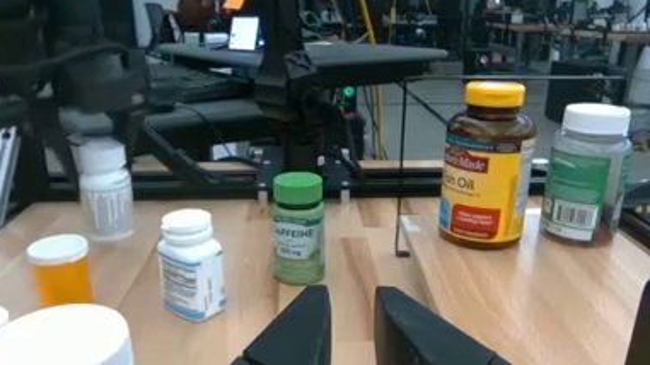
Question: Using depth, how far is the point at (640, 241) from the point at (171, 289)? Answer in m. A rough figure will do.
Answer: about 0.50 metres

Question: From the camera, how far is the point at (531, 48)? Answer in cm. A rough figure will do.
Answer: about 463 centimetres

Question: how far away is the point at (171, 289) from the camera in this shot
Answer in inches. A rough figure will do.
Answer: about 18 inches

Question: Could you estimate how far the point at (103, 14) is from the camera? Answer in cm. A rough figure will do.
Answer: about 52 centimetres

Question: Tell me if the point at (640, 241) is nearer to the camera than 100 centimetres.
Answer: yes

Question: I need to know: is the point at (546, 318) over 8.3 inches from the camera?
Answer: yes

